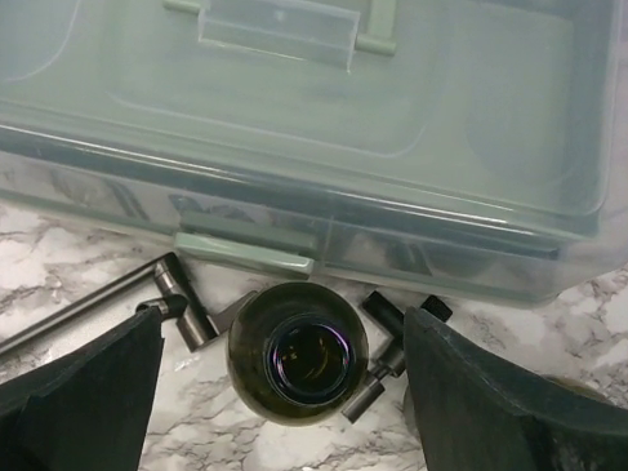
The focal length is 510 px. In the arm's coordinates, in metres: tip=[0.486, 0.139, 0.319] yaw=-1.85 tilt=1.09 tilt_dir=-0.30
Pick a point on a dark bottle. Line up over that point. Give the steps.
Dark bottle: pixel (298, 343)
Going straight down, the gripper lands at: (280, 322)
Offset right in the picture ≈ 0.005 m
Offset up in the picture ≈ -0.007 m
Picture right, in the arm's axes = (cos(yaw), sin(yaw)) = (cos(-1.85), sin(-1.85)) = (-0.276, -0.961)
Picture up, in the arm's axes = (-sin(yaw), cos(yaw)) = (0.961, -0.276)
Move = offset right × picture right + offset up × picture up = 0.005 × (-0.276, -0.961) + (-0.007) × (0.961, -0.276) = (-0.008, -0.003) m
New position = tip + move = (0.486, 0.139) + (-0.008, -0.003) = (0.478, 0.136) m
Length of the move = √((-0.008)² + (-0.003)²) = 0.009 m
Lined up before the move (within 0.02 m)? 0.009 < 0.02, so yes
